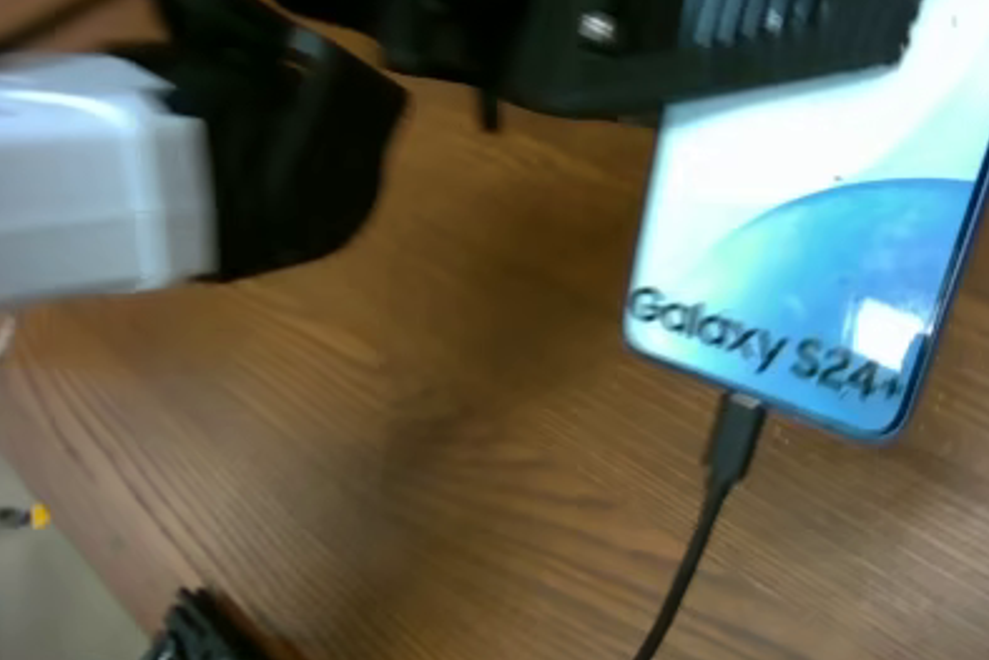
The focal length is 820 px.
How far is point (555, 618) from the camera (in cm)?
42.3
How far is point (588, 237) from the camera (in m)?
0.461
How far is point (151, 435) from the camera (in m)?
0.632
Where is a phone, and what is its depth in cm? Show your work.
Location: (824, 176)
Edge pixels: (683, 103), (981, 210)
Apparent size = √((981 - 683)² + (210 - 103)²) = 317 px
True size ≈ 6.8 cm
Depth = focal length × true size / apparent size = 820 × 6.8 / 317 = 17.6 cm
